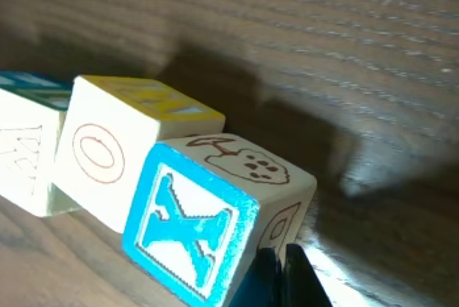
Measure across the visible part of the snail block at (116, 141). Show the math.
True size ≈ 3.9 cm
Endpoints: (71, 196), (165, 85)
Size in pixels = √((165 − 71)² + (196 − 85)²) = 145 px
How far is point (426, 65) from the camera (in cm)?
9.5
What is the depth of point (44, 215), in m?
0.12
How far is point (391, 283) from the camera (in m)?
0.10
